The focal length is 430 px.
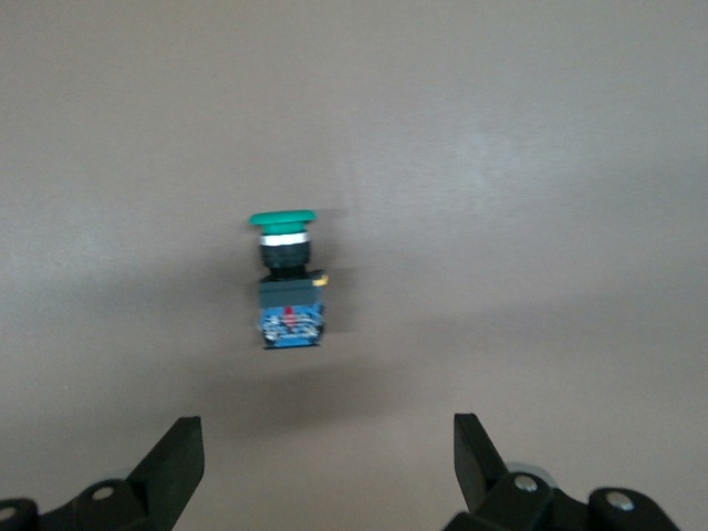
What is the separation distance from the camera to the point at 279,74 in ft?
0.838

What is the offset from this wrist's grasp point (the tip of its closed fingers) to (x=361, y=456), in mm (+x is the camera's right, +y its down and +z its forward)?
(14, 63, 114)

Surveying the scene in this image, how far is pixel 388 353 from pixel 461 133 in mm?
143

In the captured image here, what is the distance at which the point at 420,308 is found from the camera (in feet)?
0.882

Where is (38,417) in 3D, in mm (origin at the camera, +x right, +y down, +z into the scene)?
(-206, 97, 274)

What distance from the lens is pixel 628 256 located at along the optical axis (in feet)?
0.873

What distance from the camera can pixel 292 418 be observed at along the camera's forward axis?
0.275 m

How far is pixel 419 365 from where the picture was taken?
272mm

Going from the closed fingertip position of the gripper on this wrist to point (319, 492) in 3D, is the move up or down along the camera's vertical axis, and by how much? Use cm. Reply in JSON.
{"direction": "down", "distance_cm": 8.9}

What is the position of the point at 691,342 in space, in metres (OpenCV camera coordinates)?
(0.215, 0.048, 0.271)

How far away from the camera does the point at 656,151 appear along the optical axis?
0.260 metres

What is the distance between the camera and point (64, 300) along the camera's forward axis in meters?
0.268

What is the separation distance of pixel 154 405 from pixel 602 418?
290mm

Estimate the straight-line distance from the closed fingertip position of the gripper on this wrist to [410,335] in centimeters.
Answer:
11.7

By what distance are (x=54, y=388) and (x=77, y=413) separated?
2.1 cm

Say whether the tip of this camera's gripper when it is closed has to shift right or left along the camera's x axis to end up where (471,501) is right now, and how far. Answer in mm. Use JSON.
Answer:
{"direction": "right", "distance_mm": 44}

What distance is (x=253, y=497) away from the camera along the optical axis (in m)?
0.280

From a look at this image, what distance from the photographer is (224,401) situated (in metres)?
0.274

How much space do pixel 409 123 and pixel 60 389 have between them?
27.8 cm

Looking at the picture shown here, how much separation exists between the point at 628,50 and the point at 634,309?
0.158 metres

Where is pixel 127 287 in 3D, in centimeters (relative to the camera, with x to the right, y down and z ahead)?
(-14.4, 1.2, 26.7)

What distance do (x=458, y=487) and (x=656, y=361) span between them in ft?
0.497
